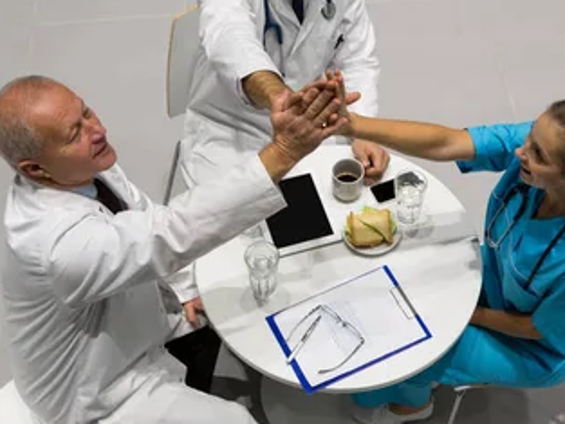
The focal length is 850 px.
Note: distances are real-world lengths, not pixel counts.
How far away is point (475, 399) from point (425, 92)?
1.36 metres

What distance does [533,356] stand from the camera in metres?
2.23

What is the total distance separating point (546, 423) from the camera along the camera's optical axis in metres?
2.67

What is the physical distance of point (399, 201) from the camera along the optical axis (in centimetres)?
223

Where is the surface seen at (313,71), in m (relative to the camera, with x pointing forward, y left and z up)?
(2.67, -0.10, 0.45)

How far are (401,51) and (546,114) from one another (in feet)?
6.00

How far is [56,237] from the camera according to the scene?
1.85 m

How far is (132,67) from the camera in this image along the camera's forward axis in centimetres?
363

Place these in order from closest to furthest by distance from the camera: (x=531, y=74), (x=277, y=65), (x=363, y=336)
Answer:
(x=363, y=336), (x=277, y=65), (x=531, y=74)

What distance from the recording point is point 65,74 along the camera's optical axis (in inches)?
142

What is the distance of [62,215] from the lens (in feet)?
6.20

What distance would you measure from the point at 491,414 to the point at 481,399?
56 millimetres

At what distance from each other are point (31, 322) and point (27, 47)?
2030 millimetres

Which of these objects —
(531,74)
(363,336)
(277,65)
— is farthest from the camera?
(531,74)

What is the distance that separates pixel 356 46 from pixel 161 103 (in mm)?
1159

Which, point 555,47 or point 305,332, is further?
point 555,47

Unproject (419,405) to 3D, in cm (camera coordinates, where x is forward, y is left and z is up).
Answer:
(258, -42, -59)

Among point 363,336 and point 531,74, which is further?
point 531,74

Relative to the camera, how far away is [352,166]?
7.59ft

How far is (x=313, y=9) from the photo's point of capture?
252cm

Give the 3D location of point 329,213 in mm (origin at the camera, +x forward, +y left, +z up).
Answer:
(2279, -127, -5)

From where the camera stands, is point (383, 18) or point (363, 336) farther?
point (383, 18)

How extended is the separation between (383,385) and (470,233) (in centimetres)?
51
